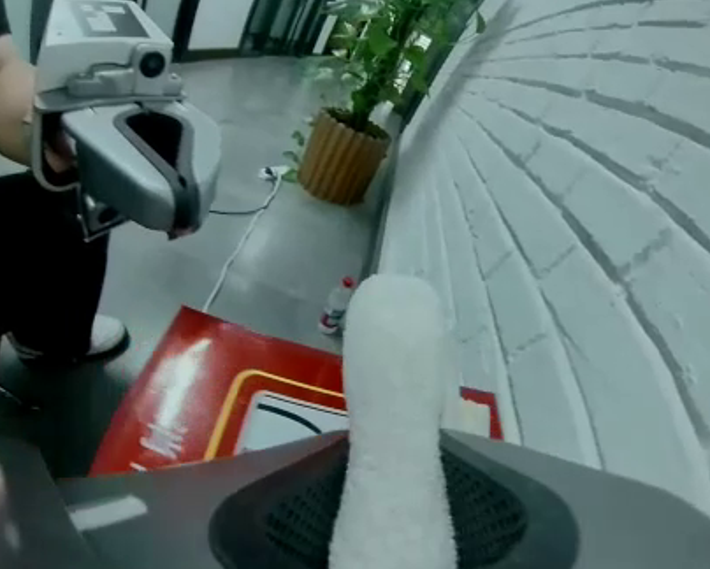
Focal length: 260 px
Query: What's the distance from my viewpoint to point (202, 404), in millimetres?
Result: 103 millimetres.
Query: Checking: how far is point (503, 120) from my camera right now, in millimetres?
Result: 421 millimetres.
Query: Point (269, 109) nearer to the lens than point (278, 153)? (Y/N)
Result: N.
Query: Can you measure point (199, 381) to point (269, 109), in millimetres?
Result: 2536 millimetres.
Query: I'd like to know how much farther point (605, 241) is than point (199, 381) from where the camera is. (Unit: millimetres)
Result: 45 millimetres.
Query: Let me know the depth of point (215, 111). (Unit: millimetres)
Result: 1775 millimetres.
